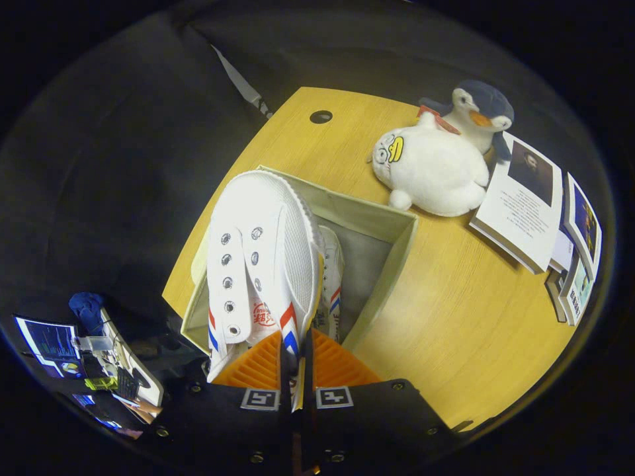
- Check whether the camera can see a white plush toy. True or false?
- True
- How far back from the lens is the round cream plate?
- Can't see any round cream plate
- Find a white canvas shoe and give the pixel.
- (258, 251)
- Which has the lower depth value, the wooden table @ (462, 318) or the spot at pixel (127, 197)?
- The wooden table @ (462, 318)
